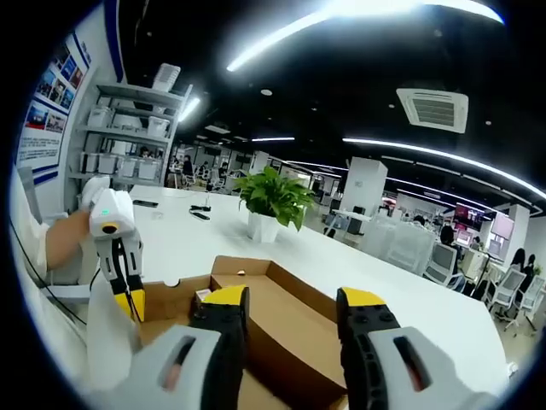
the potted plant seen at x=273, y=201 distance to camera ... 71cm
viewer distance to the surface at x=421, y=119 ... 183cm
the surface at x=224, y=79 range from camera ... 256cm
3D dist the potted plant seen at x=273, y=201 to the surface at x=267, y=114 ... 395cm
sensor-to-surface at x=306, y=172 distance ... 554cm
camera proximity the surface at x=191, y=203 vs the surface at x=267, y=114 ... the surface at x=191, y=203
